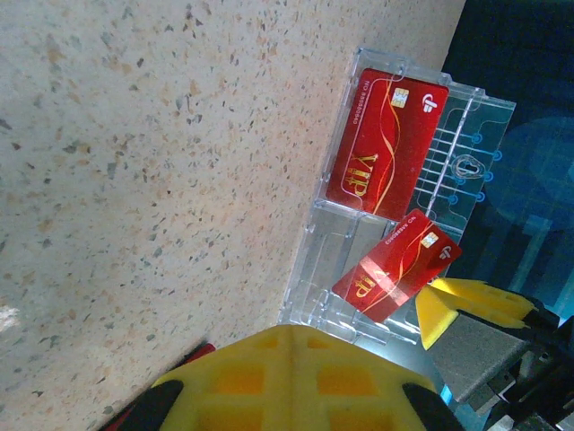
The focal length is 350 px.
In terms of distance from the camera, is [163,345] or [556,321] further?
[556,321]

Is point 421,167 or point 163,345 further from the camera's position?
point 421,167

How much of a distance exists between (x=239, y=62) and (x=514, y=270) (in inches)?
25.49

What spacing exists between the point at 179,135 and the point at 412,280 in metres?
0.181

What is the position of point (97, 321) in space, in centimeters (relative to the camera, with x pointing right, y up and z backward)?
(-5.6, -3.1, -10.1)

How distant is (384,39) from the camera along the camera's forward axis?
248mm

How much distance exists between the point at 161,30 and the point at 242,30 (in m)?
0.034

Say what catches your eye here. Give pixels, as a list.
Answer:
- clear rack [395, 224]

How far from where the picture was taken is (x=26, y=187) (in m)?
0.071

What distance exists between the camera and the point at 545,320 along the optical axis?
8.59 inches

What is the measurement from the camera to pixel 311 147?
199 millimetres

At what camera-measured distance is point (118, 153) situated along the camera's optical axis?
0.088 m

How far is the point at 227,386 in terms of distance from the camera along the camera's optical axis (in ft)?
0.233

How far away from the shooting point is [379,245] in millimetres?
234

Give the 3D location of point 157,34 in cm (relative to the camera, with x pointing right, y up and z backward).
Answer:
(-3.2, 4.5, -8.6)

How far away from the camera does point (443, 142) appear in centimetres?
22.6

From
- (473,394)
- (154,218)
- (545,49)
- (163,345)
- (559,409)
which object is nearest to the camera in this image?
(154,218)

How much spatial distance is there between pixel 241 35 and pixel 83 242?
80 millimetres
